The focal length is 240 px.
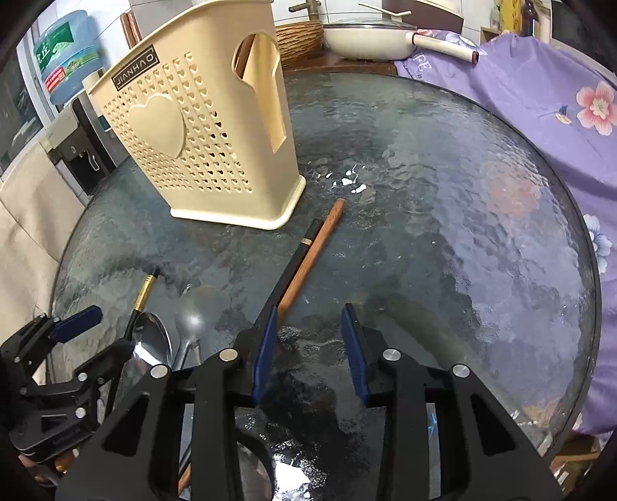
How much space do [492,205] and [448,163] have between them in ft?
0.215

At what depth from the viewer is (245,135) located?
0.385ft

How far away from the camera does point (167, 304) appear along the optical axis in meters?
0.157

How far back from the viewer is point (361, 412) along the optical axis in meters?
0.100

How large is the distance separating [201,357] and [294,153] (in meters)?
0.164

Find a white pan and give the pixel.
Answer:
(370, 39)

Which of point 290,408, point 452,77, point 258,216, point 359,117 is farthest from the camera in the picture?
point 452,77

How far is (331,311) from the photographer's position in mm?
137

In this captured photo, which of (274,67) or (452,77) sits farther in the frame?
(452,77)

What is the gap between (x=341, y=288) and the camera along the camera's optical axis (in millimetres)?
145

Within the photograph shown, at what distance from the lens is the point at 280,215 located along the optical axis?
0.178 metres

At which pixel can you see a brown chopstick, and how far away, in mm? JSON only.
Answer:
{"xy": [312, 254], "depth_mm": 156}

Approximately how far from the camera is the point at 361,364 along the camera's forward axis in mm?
73

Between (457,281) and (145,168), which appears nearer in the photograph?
(457,281)

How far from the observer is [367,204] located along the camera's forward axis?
18.2 cm

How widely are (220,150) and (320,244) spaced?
0.089 m

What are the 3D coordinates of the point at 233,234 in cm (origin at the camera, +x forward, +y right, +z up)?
(18.7, -6.1, 1.1)

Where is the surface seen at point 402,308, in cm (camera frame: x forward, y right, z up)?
(13.0, 5.6, -3.5)

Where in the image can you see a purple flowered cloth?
(548, 112)

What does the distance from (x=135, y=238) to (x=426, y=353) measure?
286mm
